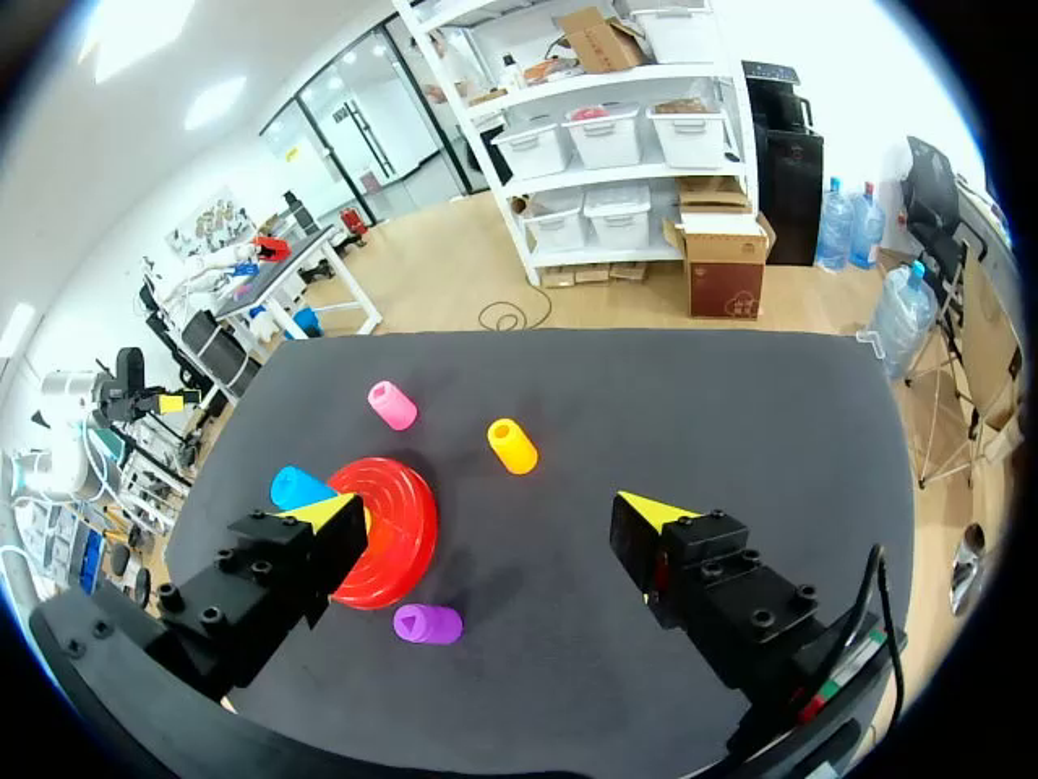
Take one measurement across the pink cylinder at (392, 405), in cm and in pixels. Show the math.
Physical size ≈ 6.5 cm
Opposite edges: (373, 387), (411, 424)
Size in the image = √((411 − 373)² + (424 − 387)²) = 53 px
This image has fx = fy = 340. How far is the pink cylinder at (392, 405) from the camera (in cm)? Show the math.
Distance from the camera = focal length × physical size ÷ size in the image = 340 × 6.5 ÷ 53 = 41.7 cm
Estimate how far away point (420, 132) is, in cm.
285.4
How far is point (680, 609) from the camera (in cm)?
5.8
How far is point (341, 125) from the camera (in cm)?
286.6
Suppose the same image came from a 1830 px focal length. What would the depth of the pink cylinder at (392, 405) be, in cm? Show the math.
Distance from the camera = focal length × physical size ÷ size in the image = 1830 × 6.5 ÷ 53 = 224.4 cm
